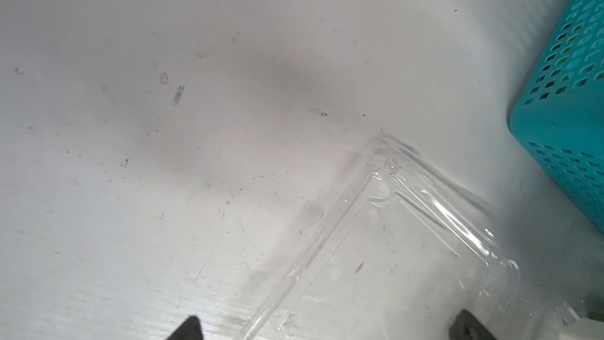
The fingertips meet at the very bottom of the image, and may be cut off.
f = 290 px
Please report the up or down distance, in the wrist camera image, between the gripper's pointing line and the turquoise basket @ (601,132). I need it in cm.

About 2.5 centimeters up.

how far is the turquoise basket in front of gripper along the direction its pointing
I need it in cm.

Close to 9.9 centimeters.

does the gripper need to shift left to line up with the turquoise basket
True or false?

false

